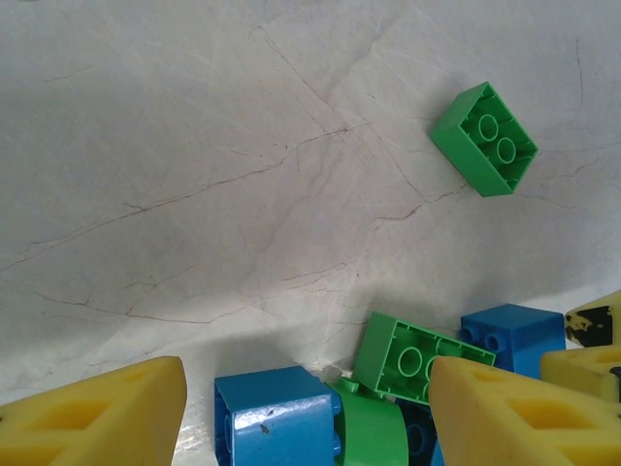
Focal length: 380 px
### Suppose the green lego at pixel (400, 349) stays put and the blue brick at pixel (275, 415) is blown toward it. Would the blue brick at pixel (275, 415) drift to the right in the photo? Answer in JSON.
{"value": "yes"}

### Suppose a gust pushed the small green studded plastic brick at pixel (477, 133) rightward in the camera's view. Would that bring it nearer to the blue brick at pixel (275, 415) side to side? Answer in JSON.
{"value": "no"}

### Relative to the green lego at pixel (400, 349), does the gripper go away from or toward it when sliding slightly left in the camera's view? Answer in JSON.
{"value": "away from"}

